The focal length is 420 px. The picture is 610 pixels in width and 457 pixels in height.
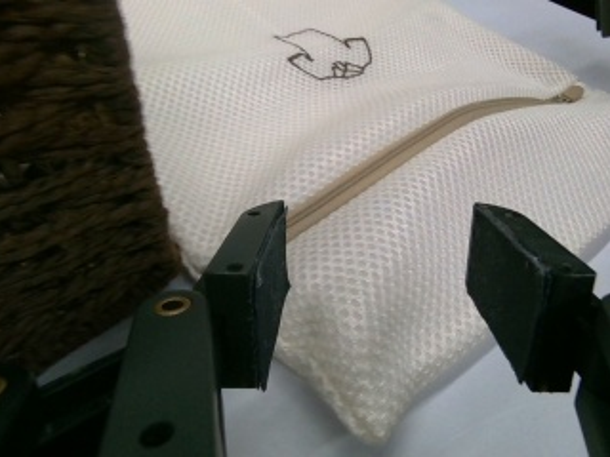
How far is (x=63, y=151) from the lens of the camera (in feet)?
0.306

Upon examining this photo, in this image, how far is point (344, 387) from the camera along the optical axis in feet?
0.433

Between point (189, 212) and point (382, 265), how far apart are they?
8.3 centimetres

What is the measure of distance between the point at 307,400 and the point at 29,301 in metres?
0.085

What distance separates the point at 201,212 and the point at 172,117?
6.4 cm

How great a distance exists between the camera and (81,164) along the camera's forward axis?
0.323 ft

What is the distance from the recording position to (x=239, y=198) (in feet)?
0.603

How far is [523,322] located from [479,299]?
0.82 inches

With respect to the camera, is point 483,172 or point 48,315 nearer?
point 48,315

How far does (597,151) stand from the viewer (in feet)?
0.721

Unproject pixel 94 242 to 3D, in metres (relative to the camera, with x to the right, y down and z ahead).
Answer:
(-0.056, 0.004, 0.114)

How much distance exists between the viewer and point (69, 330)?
0.415ft

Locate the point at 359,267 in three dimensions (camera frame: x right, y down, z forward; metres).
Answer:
(0.020, 0.014, 0.151)

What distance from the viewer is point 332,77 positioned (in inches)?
9.96

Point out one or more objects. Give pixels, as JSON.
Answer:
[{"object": "mesh laundry bag", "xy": [429, 191]}]

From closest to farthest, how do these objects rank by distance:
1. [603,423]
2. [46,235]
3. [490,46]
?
[603,423]
[46,235]
[490,46]

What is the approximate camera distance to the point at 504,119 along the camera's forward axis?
0.699 feet

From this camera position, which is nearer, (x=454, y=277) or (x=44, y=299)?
(x=44, y=299)
